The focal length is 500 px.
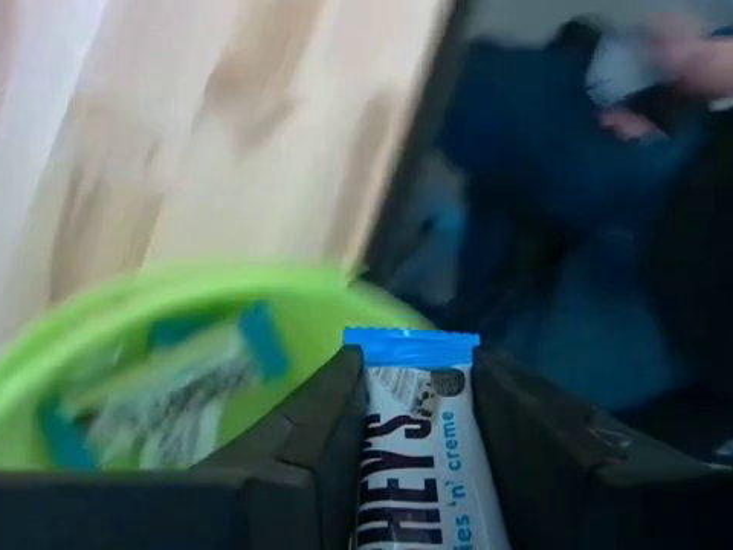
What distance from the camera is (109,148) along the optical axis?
0.645ft

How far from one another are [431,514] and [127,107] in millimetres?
191

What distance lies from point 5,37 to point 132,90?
0.139ft

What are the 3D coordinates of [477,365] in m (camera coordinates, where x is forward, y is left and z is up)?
(0.096, -0.022, -0.018)

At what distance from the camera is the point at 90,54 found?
0.621ft

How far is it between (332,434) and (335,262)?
0.621 ft

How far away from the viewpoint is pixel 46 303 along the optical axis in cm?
19.3

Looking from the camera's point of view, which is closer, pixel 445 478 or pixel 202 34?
pixel 445 478

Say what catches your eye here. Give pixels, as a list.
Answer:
- lime green bucket [173,367]

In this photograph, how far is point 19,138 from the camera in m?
0.18

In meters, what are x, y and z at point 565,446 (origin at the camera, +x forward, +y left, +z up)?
(0.063, -0.026, -0.022)

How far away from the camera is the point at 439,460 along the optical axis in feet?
0.28

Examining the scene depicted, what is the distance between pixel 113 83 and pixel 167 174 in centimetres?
3.9

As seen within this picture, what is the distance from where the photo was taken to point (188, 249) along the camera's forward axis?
21.7cm

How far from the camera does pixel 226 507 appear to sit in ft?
0.12

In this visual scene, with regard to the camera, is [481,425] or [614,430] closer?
[614,430]

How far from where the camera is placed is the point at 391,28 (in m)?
0.25
